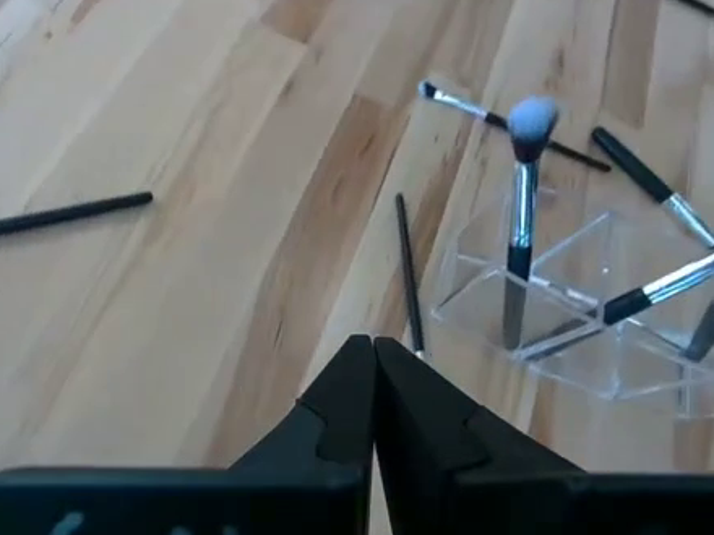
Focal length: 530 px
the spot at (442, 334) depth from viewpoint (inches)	12.5
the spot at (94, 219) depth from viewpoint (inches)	11.3
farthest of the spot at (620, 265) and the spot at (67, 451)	spot at (620, 265)
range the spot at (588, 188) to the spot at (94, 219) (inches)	13.1
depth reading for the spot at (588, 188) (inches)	15.4
